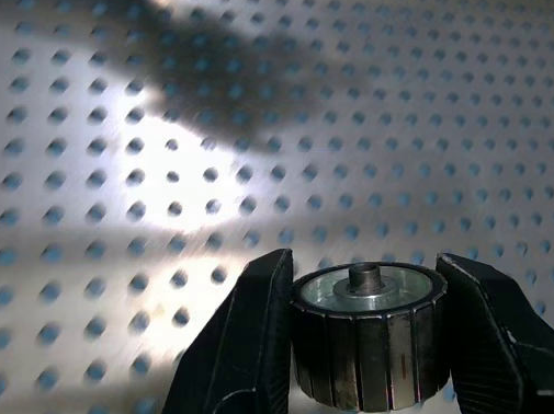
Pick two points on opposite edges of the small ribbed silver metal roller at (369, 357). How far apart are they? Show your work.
True size ≈ 2.9 cm
Edge pixels: (368, 262), (370, 412)
Apparent size = √((370 − 368)² + (412 − 262)²) = 150 px
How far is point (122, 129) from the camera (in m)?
0.18
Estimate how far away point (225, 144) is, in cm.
19.4
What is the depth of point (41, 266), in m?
0.16
